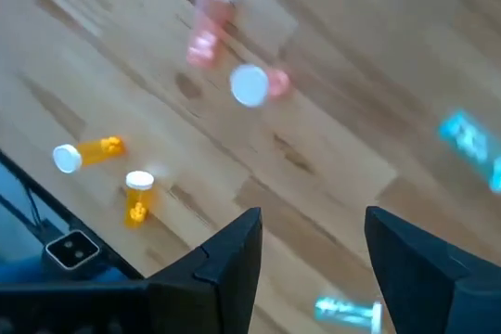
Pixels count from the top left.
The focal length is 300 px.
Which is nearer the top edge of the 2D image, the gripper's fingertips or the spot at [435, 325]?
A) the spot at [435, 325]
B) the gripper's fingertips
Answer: B
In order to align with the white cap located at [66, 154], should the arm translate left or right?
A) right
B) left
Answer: B
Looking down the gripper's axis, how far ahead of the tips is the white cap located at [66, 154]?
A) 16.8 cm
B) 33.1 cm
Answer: A
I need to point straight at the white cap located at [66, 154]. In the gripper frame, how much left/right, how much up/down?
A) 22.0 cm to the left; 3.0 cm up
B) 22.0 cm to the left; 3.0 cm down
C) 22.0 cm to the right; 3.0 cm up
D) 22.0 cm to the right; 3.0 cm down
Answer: B
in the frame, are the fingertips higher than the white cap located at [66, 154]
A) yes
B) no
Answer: B
